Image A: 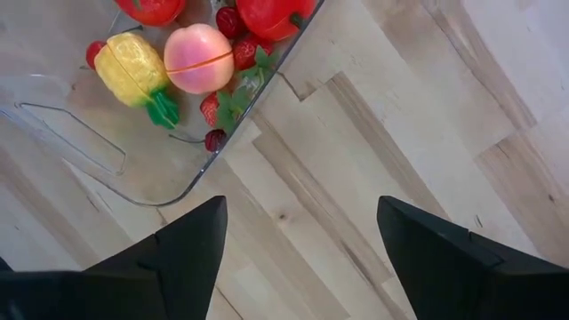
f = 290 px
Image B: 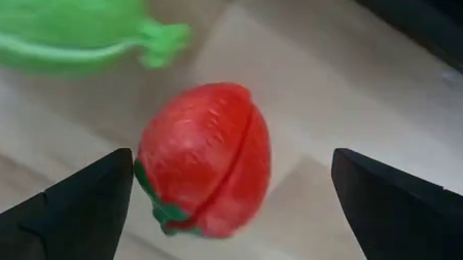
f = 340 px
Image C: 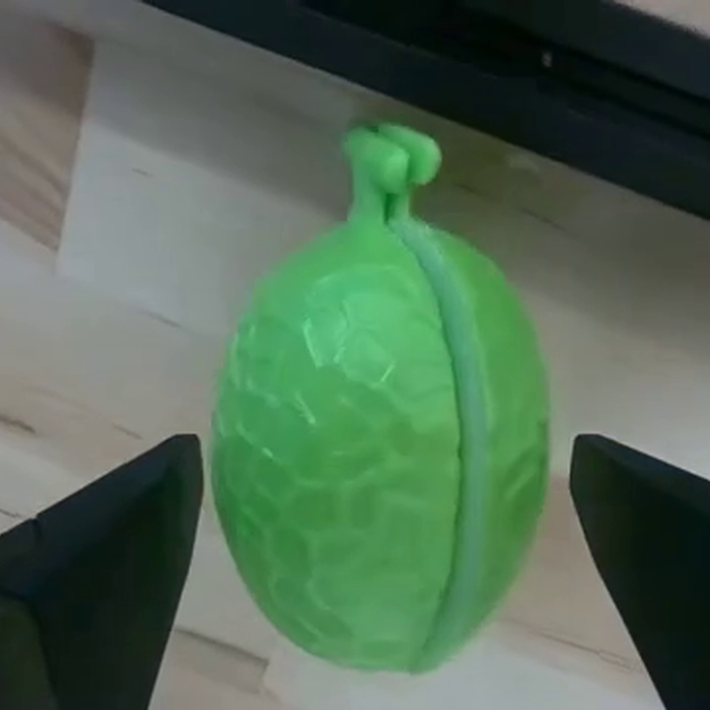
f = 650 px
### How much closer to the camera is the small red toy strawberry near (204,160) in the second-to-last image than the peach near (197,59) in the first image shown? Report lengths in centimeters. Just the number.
11.9

